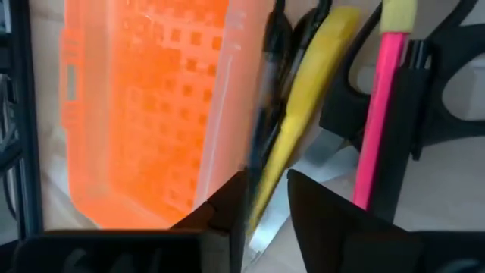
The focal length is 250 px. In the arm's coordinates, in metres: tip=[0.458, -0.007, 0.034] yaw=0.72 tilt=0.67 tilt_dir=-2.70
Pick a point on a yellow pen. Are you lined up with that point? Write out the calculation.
Yellow pen: pixel (307, 99)
Spot straight below the gripper: (280, 172)
Gap right in the image ≈ 0.011 m
Gap up in the image ≈ 0.035 m
Image right, in the arm's axes = (cos(yaw), sin(yaw)) = (cos(0.72), sin(0.72)) = (0.752, 0.659)
Image up, in the arm's axes = (-sin(yaw), cos(yaw)) = (-0.659, 0.752)
Move = gap right × image right + gap up × image up = 0.011 × (0.752, 0.659) + 0.035 × (-0.659, 0.752) = (-0.015, 0.034) m
Target = tip + move = (0.458, -0.007) + (-0.015, 0.034) = (0.443, 0.027) m
Length of the move = √((-0.015)² + 0.034²) = 0.037 m
Lined up (within 0.02 m)? 0.037 ≥ 0.02, so no
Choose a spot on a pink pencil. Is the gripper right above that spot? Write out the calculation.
Pink pencil: pixel (378, 114)
Spot straight below the gripper: (280, 172)
Gap right in the image ≈ 0.041 m
Gap up in the image ≈ 0.032 m
Image right, in the arm's axes = (cos(yaw), sin(yaw)) = (cos(0.72), sin(0.72)) = (0.752, 0.659)
Image up, in the arm's axes = (-sin(yaw), cos(yaw)) = (-0.659, 0.752)
Move = gap right × image right + gap up × image up = 0.041 × (0.752, 0.659) + 0.032 × (-0.659, 0.752) = (0.010, 0.051) m
Target = tip + move = (0.458, -0.007) + (0.010, 0.051) = (0.468, 0.044) m
Length of the move = √(0.010² + 0.051²) = 0.052 m
Lined up (within 0.02 m)? 0.052 ≥ 0.02, so no
